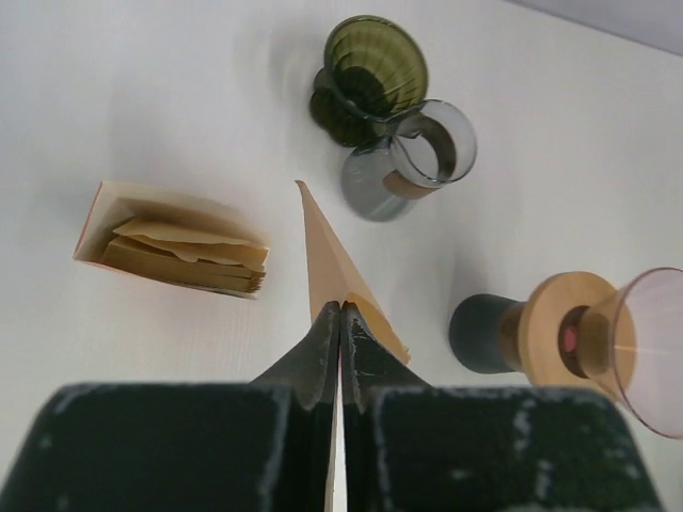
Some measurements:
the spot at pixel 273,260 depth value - 41.5 centimeters
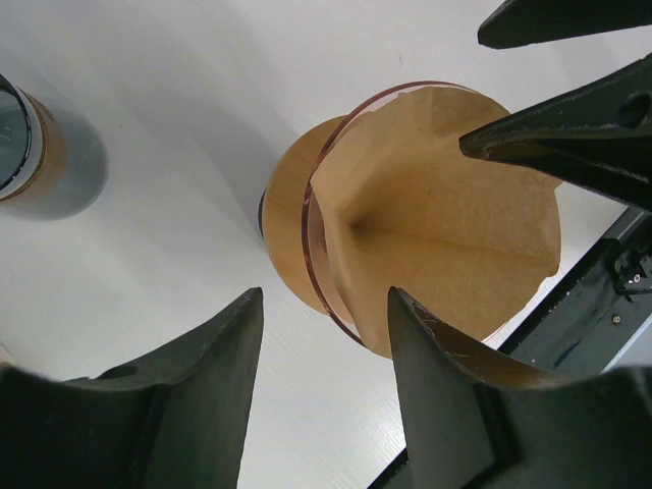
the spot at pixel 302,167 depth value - 21.7 centimeters
